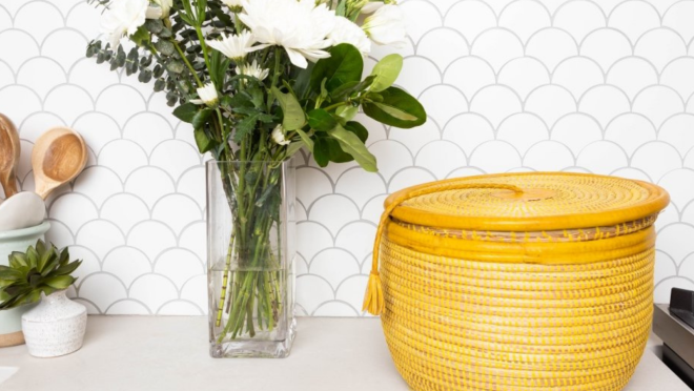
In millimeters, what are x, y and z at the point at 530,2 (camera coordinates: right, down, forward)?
(301, -317, 1040)

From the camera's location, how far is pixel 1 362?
910 mm

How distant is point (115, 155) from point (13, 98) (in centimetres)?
20

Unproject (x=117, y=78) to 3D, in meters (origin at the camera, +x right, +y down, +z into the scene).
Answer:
(-0.39, -0.20, 1.06)

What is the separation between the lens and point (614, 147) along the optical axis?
3.51 ft

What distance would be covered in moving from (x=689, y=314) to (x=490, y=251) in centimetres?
46

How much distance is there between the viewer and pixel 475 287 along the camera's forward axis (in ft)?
2.27

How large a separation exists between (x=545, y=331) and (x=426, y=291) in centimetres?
13

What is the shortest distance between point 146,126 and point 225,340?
399 millimetres

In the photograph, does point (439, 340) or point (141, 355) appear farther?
point (141, 355)

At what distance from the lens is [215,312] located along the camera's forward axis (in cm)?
91

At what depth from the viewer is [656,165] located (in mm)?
1077

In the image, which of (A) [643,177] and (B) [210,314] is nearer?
(B) [210,314]

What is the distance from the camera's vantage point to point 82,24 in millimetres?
1051

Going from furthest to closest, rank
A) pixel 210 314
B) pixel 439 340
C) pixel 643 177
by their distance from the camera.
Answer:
1. pixel 643 177
2. pixel 210 314
3. pixel 439 340

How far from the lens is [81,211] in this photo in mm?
1089

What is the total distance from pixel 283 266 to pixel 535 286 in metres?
0.37

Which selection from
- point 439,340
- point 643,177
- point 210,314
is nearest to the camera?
point 439,340

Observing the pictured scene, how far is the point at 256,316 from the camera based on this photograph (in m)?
0.91

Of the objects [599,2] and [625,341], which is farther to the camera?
[599,2]

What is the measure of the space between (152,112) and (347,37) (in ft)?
1.46

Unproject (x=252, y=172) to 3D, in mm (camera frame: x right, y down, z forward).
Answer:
(-129, -31, 859)

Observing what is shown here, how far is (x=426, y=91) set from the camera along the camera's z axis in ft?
3.47
